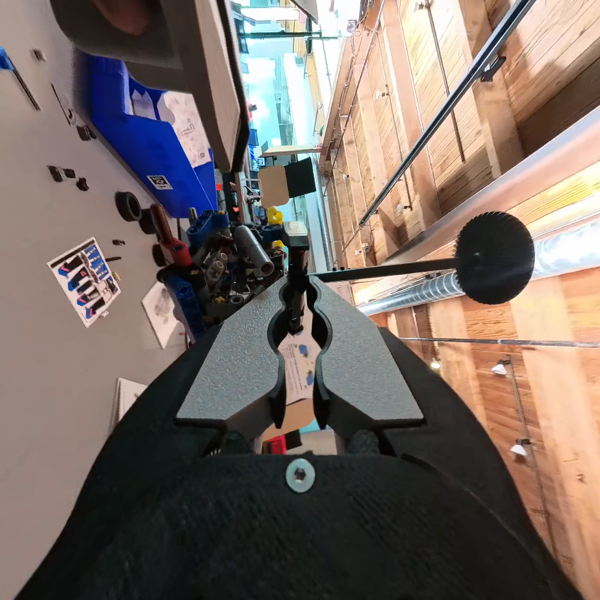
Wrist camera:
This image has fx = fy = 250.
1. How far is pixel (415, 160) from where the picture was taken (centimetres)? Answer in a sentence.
In this image, the depth of pixel (415, 160) is roughly 374.1 cm.
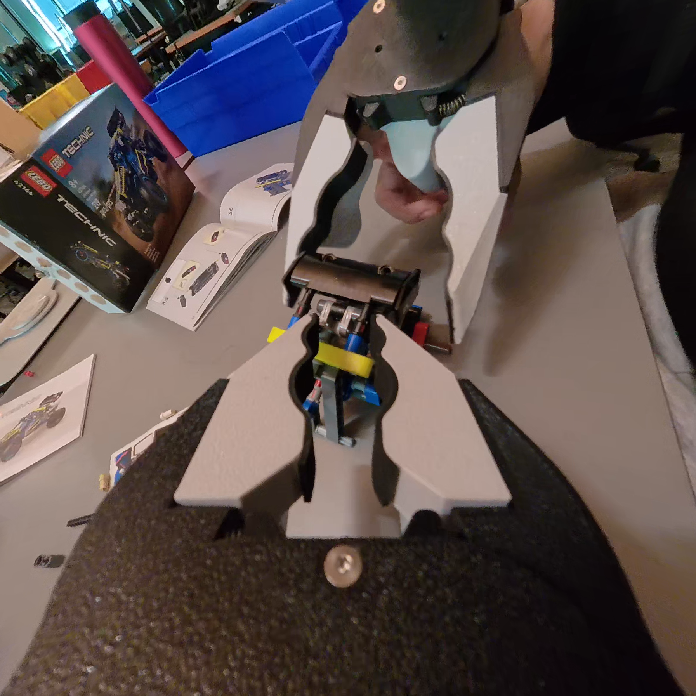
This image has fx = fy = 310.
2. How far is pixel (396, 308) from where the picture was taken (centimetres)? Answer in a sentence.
In this image, the depth of pixel (396, 308) is roughly 14.2 cm.
